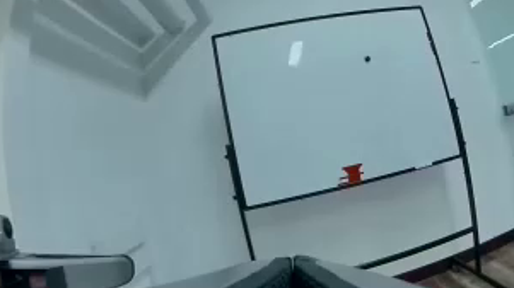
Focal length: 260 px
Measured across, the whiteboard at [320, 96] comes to 77.4cm.
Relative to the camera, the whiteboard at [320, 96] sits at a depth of 127.5cm.
